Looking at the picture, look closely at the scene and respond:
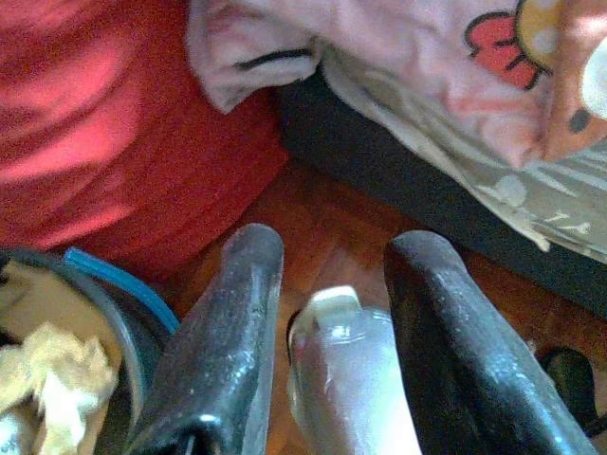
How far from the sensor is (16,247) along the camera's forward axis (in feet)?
1.160

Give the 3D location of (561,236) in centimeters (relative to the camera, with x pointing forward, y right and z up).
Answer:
(38.8, 26.6, -1.1)

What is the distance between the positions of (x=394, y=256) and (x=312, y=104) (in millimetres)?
392

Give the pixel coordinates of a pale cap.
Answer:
[335,302]

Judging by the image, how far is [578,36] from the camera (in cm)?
21.8

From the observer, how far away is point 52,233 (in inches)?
14.07

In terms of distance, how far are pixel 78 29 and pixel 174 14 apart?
0.328 feet

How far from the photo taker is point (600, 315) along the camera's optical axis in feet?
1.809

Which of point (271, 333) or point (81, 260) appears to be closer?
point (271, 333)

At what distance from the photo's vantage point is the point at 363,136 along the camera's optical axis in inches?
17.99

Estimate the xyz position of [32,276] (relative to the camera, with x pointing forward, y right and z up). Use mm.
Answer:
(385, -275, -52)

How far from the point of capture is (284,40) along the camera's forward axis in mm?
345

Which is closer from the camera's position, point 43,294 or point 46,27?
point 46,27

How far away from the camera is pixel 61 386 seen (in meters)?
0.385

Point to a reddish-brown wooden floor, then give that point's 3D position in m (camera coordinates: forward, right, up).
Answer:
[332,218], at (0.633, 0.047, 0.012)

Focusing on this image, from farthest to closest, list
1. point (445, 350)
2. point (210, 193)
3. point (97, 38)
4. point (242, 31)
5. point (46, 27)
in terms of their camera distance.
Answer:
point (210, 193) → point (242, 31) → point (97, 38) → point (46, 27) → point (445, 350)

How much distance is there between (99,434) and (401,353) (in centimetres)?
39.6

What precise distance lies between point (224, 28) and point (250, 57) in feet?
0.116

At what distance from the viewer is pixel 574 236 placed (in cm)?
37.5
